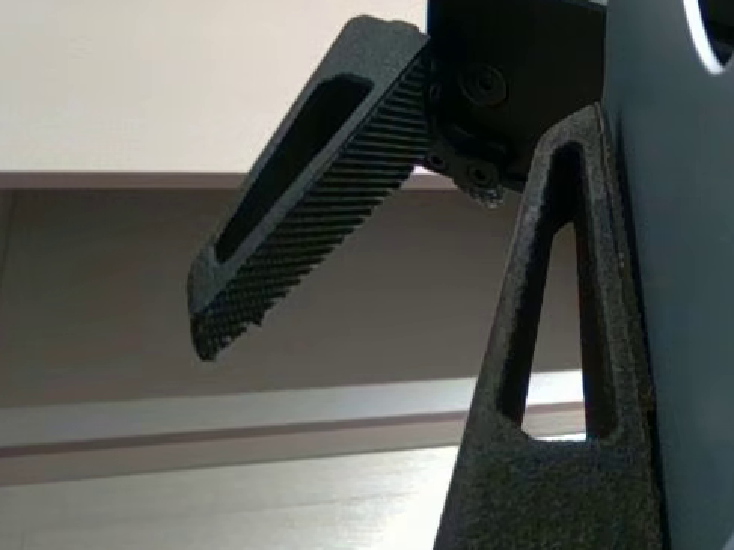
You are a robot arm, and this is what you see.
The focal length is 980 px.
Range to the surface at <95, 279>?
1.228 meters.
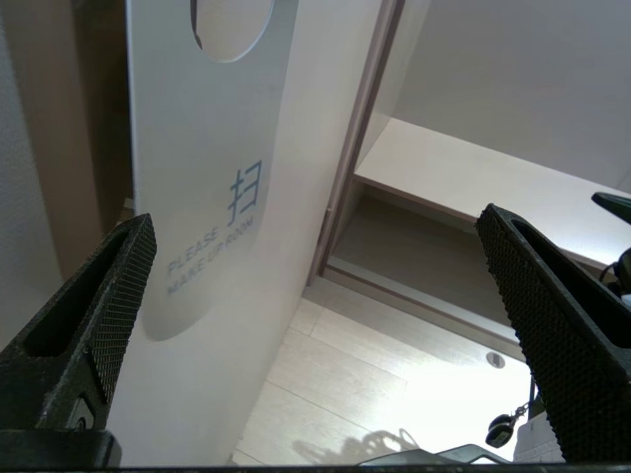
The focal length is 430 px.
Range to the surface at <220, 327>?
0.493 meters.
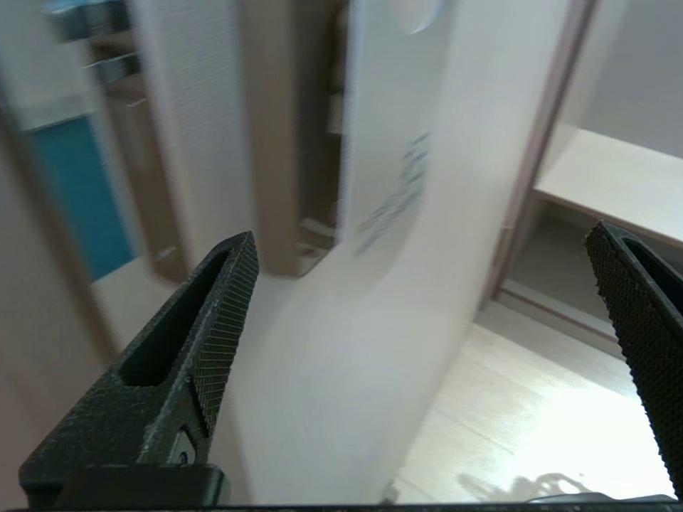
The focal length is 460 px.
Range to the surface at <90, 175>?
0.188 meters.
